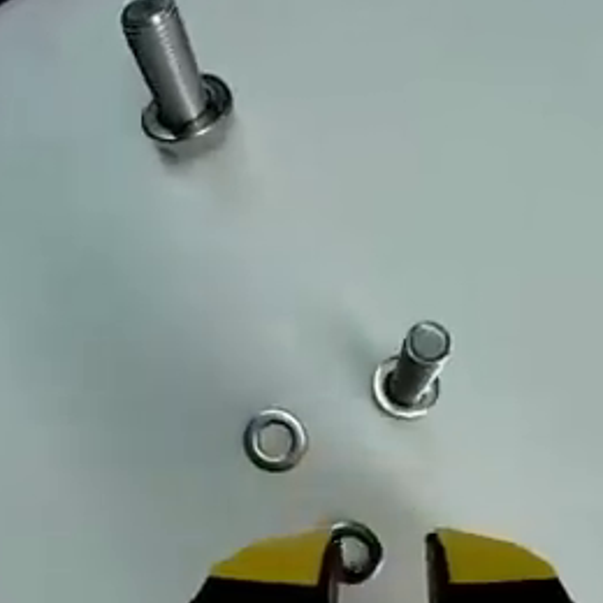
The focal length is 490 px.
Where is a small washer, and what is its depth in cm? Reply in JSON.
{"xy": [277, 423], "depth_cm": 14.9}
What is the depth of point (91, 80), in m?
0.20
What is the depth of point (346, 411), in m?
0.15
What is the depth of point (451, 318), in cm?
16.0
